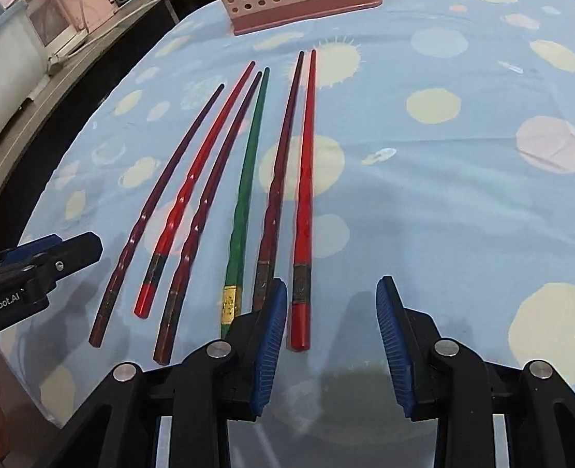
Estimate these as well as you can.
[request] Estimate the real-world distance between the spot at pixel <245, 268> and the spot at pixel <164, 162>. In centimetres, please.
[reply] Looks like 13.1 cm.
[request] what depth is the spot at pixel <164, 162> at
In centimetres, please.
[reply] Around 23.8 cm.
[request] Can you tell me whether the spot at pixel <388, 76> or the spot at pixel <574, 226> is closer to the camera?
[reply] Closer: the spot at pixel <574, 226>
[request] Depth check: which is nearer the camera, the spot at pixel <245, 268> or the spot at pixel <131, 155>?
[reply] The spot at pixel <245, 268> is closest.
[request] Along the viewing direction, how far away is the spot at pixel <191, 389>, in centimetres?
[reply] I'd say 6.8 cm.
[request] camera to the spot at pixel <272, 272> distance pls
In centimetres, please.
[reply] About 15.4 cm.
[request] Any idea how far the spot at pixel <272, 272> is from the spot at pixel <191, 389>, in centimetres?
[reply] My estimate is 8.9 cm.
